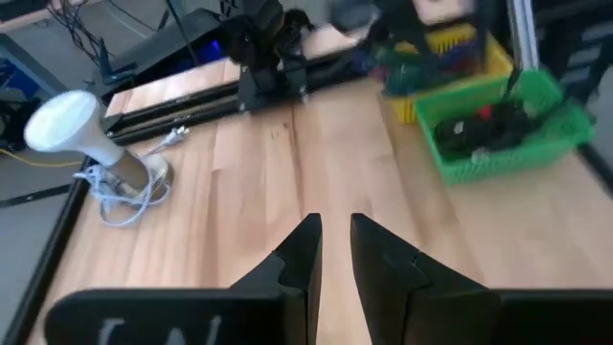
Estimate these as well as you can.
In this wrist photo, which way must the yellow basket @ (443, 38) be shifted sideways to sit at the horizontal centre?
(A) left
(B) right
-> (A)
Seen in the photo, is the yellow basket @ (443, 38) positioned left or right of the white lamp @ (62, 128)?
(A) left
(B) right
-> (B)
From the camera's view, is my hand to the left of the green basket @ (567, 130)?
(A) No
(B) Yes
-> (B)
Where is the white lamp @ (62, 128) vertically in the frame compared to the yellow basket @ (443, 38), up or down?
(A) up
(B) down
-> (B)
